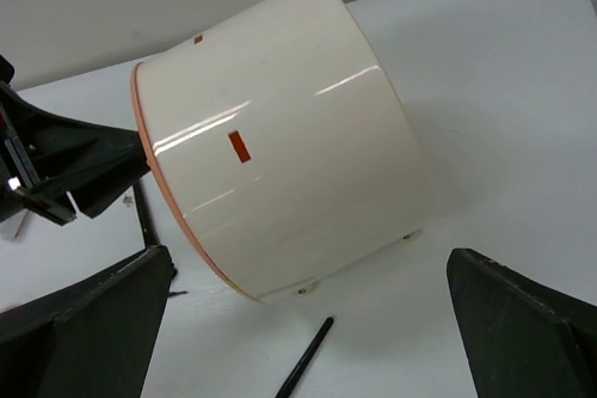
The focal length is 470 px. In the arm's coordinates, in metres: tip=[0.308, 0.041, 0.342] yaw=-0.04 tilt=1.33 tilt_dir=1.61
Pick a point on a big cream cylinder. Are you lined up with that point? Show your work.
Big cream cylinder: at (284, 157)
Where the gripper would land if it went straight down: (423, 367)
Error right in the image ~ -0.052 m
Error up in the image ~ 0.110 m
Image right, in the arm's axes = (cos(yaw), sin(yaw)) = (cos(-0.04), sin(-0.04)) = (0.999, -0.040)
Image up, in the arm's axes = (-sin(yaw), cos(yaw)) = (0.040, 0.999)
Move = error right * image right + error up * image up = -0.052 * (0.999, -0.040) + 0.110 * (0.040, 0.999) = (-0.048, 0.112) m
Goal = tip + move = (0.308, 0.041) + (-0.048, 0.112) = (0.260, 0.153) m
Length of the move = sqrt((-0.048)**2 + 0.112**2) = 0.122 m
Lined up (within 0.02 m)? 0.122 >= 0.02, so no
